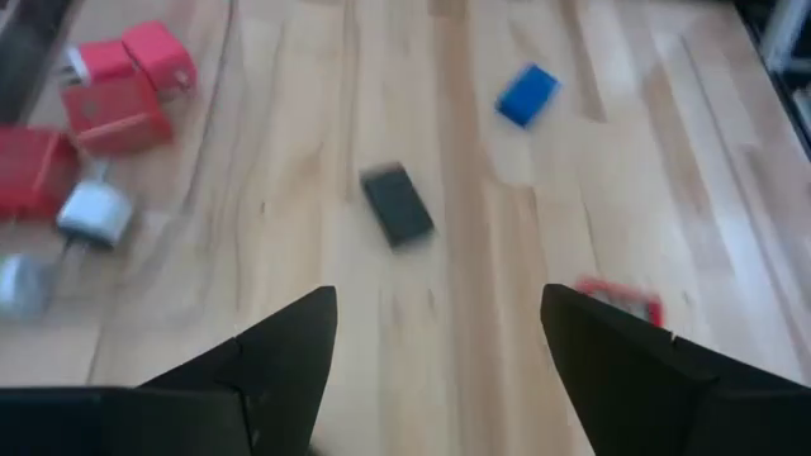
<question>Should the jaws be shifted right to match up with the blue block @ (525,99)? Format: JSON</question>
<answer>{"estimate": true}</answer>
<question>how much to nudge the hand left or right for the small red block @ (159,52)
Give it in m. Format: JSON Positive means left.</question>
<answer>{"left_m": 0.191}</answer>
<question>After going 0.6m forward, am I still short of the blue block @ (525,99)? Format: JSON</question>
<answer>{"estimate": false}</answer>
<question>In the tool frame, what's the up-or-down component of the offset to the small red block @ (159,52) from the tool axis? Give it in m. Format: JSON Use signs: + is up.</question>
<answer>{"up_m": 0.077}</answer>
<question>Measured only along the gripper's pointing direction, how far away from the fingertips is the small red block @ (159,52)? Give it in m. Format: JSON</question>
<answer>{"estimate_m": 0.222}</answer>
